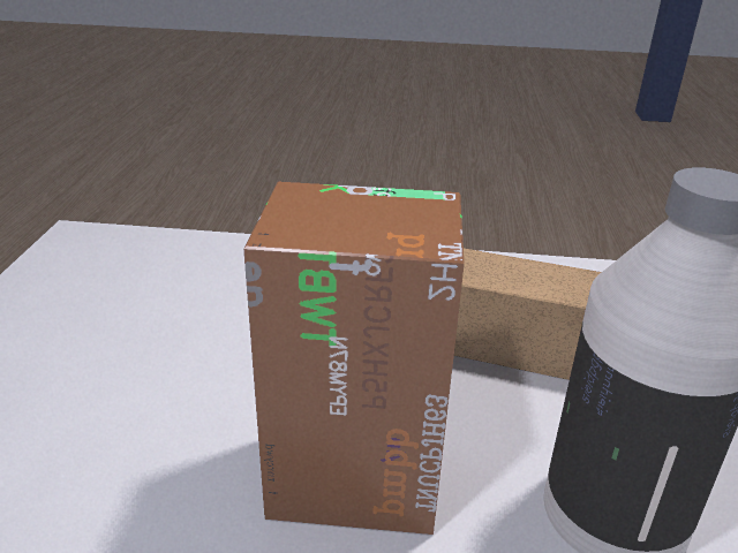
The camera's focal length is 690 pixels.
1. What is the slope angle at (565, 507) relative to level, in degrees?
90
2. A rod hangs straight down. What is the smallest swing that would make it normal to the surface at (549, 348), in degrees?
90
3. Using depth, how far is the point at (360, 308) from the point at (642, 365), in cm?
11
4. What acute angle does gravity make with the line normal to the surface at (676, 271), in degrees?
58
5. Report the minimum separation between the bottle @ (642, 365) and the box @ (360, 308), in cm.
5
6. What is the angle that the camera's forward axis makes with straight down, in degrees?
59
